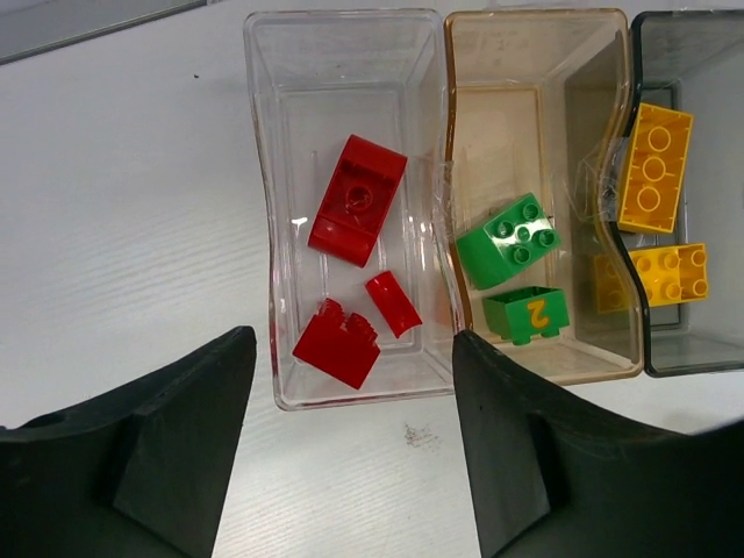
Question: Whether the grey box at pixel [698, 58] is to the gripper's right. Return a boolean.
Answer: true

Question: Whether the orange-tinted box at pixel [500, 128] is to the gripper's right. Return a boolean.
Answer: true

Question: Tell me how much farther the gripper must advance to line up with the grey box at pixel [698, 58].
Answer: Something like 6.3 inches.

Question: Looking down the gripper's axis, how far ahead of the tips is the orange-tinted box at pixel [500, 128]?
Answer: Around 5.7 inches forward.

